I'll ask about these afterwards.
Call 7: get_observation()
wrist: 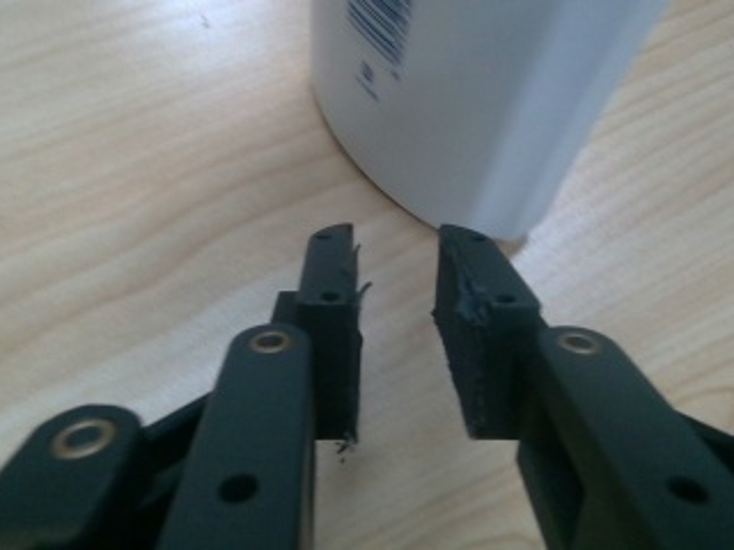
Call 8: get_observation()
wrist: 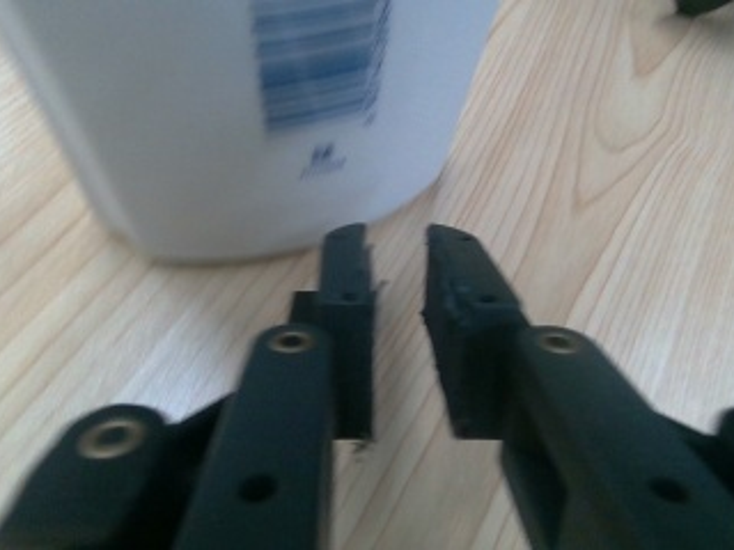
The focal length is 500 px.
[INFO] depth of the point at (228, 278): 13.4 cm
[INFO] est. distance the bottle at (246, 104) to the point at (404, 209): 6.8 cm
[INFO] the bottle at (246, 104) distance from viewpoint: 9.2 cm
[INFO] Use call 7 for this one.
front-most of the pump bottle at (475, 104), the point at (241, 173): the pump bottle at (475, 104)
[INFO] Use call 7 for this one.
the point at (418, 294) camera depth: 15.1 cm
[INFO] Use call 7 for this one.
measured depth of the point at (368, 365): 14.1 cm
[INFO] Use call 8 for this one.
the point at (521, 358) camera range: 7.5 cm
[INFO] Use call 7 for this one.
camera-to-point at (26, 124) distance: 16.7 cm
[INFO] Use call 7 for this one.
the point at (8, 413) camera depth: 12.7 cm
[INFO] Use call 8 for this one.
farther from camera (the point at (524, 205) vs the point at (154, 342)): the point at (524, 205)
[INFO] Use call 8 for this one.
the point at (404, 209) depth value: 14.9 cm
